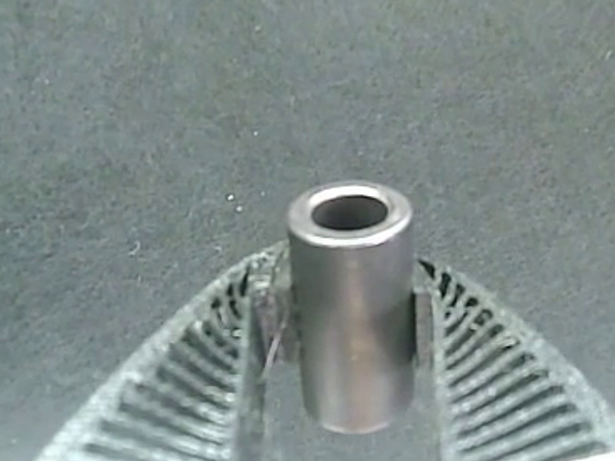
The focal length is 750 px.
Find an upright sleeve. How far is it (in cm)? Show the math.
Position in the image: (350, 323)
Edge pixels: (289, 306), (416, 308)
Apparent span = √((416 - 289)² + (308 - 306)²) = 127 px
Real span ≈ 2.0 cm
Distance = focal length × real span / apparent span = 750 × 2.0 / 127 = 11.8 cm
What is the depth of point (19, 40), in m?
0.201
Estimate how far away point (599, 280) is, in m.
0.254
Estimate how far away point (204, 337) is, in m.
0.105
